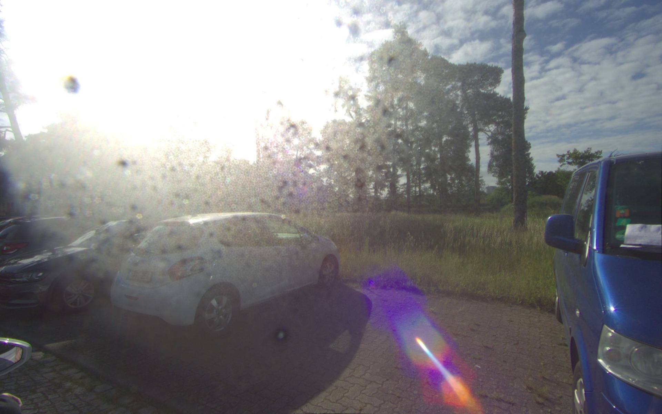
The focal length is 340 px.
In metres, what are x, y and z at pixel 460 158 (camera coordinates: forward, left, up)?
(41.82, -15.98, 6.52)

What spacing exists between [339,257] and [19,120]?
3794 cm

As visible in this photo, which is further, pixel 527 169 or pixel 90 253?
pixel 527 169

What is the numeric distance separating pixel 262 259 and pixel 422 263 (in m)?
3.60

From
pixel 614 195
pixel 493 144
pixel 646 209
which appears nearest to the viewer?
pixel 614 195

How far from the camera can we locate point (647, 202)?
280 cm

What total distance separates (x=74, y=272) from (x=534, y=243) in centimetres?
818

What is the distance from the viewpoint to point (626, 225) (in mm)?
1959

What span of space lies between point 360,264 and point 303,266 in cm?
134

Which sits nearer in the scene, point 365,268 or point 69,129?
point 365,268

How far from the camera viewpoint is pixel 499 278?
5996mm

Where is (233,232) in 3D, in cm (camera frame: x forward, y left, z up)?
(458, 133, -24)

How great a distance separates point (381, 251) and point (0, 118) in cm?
3893

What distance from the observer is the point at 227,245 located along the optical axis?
437 centimetres

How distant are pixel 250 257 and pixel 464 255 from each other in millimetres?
5521

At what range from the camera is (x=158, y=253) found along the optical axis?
4022 mm

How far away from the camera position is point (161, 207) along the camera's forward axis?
73696 mm

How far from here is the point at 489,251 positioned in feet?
24.5

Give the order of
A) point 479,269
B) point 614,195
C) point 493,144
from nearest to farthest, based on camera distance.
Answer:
point 614,195
point 479,269
point 493,144

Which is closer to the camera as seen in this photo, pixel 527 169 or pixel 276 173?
pixel 527 169

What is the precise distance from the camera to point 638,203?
9.25ft

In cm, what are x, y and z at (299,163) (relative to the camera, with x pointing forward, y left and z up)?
(5795, 544, 823)

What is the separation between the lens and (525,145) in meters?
13.2
